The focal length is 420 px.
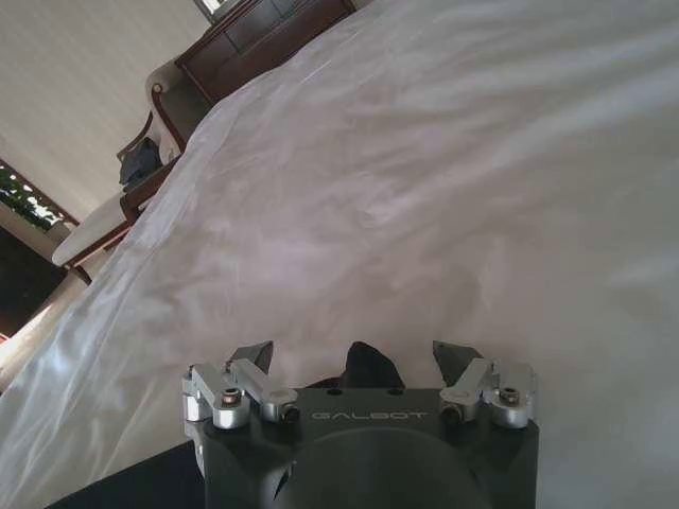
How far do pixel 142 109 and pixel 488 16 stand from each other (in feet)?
11.471

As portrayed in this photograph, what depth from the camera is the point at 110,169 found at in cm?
368.4

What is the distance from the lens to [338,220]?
0.373 metres

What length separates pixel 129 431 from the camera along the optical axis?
1.080 ft

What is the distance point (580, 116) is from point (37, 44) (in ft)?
13.100

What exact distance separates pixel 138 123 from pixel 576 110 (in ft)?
12.409

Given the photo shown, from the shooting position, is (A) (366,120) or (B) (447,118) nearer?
(B) (447,118)

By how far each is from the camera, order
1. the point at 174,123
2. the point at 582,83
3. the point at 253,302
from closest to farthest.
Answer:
the point at 582,83
the point at 253,302
the point at 174,123

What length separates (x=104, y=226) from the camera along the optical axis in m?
3.184

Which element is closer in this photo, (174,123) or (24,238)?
(174,123)

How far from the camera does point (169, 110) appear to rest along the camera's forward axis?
2700 mm

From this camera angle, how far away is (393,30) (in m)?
0.696

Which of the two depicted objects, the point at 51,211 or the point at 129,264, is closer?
the point at 129,264

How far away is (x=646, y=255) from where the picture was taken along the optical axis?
17.9 centimetres

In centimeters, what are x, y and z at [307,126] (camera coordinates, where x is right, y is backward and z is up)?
(-4.1, -61.3, 19.4)

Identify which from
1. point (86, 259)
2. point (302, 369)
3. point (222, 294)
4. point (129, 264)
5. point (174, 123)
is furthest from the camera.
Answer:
point (86, 259)

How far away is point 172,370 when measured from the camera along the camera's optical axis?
36.2cm

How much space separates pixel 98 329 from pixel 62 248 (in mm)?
3493

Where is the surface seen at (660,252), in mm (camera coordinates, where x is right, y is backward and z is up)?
(139, -176, 2)

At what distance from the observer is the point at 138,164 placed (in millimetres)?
3058

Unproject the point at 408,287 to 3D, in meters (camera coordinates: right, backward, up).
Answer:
(0.047, -0.267, -0.019)

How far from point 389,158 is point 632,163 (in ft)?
0.674
